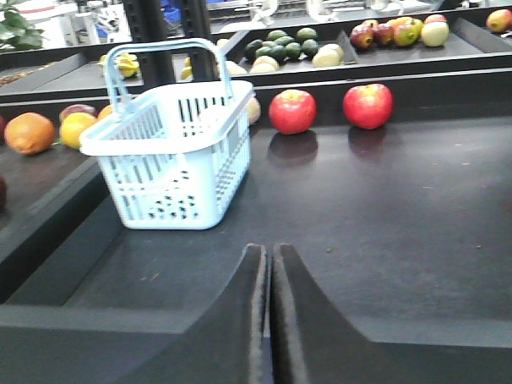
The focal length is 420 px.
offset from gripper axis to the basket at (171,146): left: 11.3cm and down: 8.4cm
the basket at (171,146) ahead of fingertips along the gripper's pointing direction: 38.9cm
